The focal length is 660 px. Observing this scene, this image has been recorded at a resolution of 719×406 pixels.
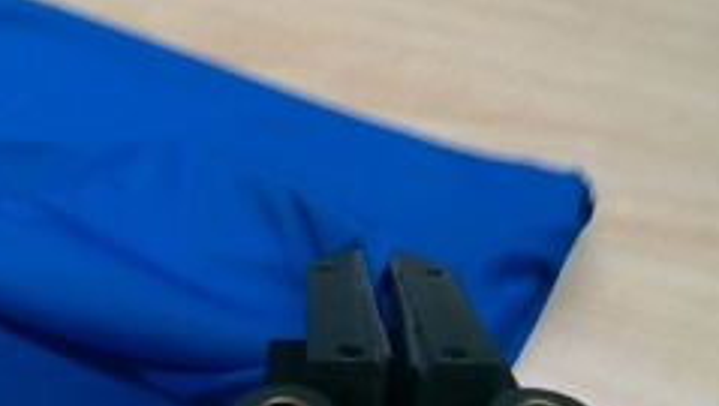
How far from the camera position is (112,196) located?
0.620 feet

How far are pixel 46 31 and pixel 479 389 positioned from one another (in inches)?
9.02

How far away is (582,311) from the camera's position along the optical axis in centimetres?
18.1

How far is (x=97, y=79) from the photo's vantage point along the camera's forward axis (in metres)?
0.23

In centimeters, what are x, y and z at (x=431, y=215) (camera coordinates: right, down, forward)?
(2.1, 0.4, 19.6)

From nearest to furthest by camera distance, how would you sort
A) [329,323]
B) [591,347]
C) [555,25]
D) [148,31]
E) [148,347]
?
1. [329,323]
2. [148,347]
3. [591,347]
4. [148,31]
5. [555,25]

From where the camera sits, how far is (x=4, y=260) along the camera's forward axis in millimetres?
166

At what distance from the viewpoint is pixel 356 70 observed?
25.1 centimetres

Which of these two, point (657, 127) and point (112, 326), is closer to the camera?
point (112, 326)

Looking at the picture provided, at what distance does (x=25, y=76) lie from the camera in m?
0.22

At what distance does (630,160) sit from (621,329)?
72 millimetres

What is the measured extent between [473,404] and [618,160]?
176 millimetres

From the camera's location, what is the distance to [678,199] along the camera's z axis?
8.56 inches

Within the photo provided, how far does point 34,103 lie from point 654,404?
20.7 cm

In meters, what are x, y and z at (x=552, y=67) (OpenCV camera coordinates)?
(0.074, -0.052, 0.265)

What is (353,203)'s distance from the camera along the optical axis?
7.69 inches

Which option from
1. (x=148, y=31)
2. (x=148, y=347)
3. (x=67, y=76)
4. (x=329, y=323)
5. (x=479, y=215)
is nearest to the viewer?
(x=329, y=323)

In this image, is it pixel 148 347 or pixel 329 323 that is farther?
pixel 148 347

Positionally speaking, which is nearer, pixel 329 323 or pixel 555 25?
pixel 329 323

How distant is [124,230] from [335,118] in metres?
0.08

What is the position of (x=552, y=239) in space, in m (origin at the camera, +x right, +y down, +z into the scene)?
(0.054, 0.011, 0.188)

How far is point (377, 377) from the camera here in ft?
0.24

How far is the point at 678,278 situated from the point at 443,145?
0.265 feet
